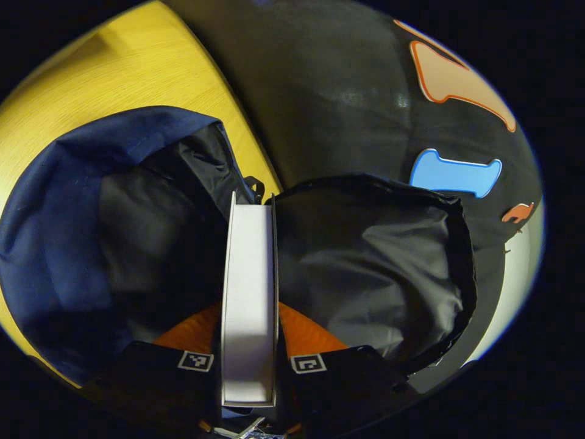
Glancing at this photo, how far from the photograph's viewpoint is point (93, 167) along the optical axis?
7.0cm

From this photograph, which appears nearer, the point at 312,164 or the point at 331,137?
the point at 331,137

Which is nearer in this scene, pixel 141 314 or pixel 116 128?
pixel 116 128

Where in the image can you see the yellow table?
(126, 67)

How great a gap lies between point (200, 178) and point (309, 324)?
0.153 meters

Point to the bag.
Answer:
(57, 203)

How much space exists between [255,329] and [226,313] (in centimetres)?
1.9

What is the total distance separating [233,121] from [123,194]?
27.4cm

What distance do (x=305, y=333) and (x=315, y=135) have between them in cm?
36.8

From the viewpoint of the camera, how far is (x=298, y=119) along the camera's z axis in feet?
1.057

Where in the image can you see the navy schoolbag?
(52,244)

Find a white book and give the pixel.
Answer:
(248,274)

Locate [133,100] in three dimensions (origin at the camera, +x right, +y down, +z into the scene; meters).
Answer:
(-0.160, -0.152, 0.118)

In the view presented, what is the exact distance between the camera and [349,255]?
0.551 ft

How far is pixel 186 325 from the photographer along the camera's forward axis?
8.3cm

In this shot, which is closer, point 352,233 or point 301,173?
point 352,233

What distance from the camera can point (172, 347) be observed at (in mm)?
58

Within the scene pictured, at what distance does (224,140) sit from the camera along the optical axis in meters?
0.153

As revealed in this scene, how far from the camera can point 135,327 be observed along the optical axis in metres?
0.084

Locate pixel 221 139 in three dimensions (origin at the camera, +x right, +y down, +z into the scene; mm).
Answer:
(-59, -81, 150)

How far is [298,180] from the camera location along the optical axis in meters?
0.498
